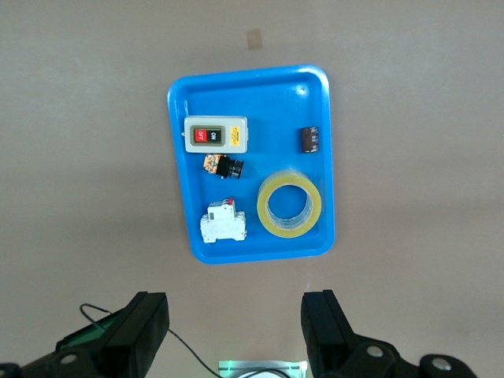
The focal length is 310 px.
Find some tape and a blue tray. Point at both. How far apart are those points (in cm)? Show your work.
Tape: at (293, 227), depth ~ 53.8 cm
Blue tray: at (282, 100), depth ~ 52.1 cm
Offset in the image plane ~ 22.1 cm
Depth offset = 53.8 - 52.1 = 1.7 cm
Straight-line distance = sqrt(offset in the image plane**2 + depth offset**2) = sqrt(22.1**2 + 1.7**2) = 22.2 cm
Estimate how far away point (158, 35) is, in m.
0.498
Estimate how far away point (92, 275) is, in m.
0.613
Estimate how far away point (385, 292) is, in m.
0.615
